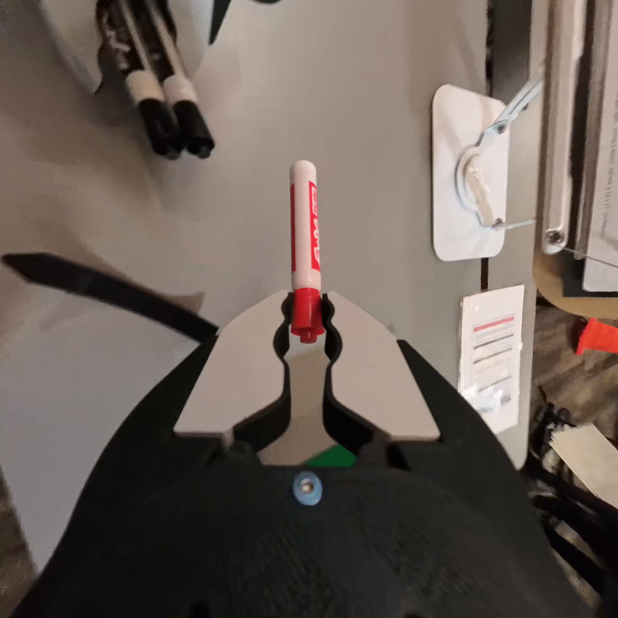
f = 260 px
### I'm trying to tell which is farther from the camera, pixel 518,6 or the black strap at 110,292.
pixel 518,6

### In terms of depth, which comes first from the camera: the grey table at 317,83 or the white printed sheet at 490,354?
Going with the grey table.

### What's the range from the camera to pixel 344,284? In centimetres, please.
Close to 30.9 centimetres.

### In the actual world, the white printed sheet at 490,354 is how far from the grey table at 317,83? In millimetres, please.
Somewhere around 482 millimetres.

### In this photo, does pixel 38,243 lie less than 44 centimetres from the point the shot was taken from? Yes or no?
yes

